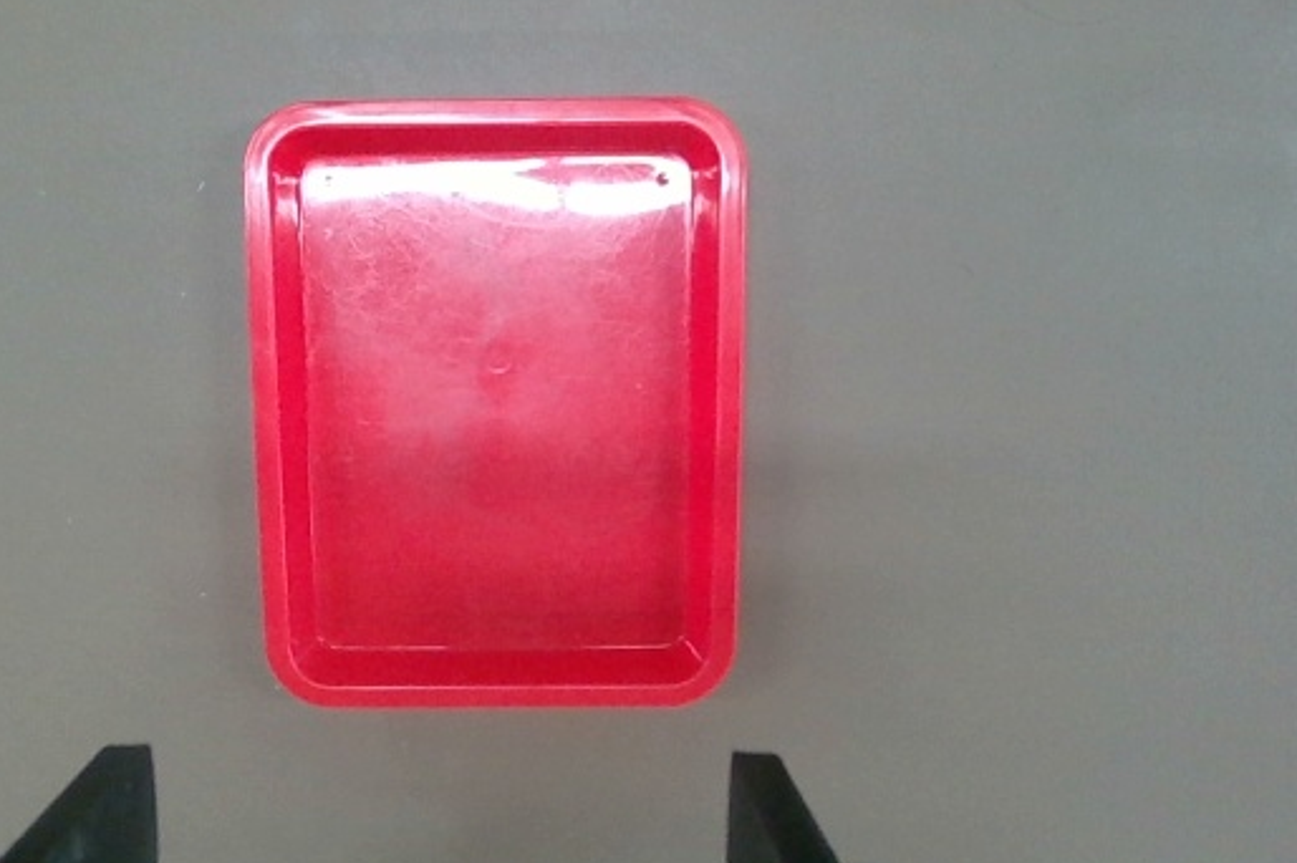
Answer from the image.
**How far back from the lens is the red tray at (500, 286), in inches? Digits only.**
21.5

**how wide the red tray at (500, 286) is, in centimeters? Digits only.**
26.2

